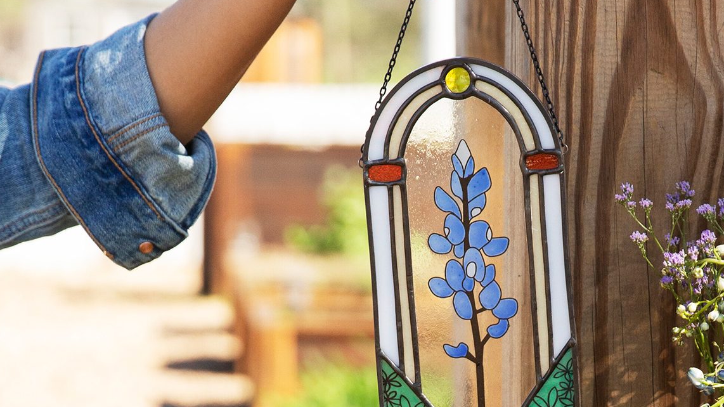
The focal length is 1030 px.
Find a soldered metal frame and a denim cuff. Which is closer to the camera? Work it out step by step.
Soldered metal frame: pixel (399, 227), depth ≈ 62.3 cm
Denim cuff: pixel (116, 148), depth ≈ 71.7 cm
Compare the depths: 62.3 < 71.7
Closer to the camera: soldered metal frame
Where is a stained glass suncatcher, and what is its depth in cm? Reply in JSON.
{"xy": [468, 261], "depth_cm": 62.5}
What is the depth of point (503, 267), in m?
0.629
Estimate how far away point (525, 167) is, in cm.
62.6
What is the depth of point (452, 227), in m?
0.625
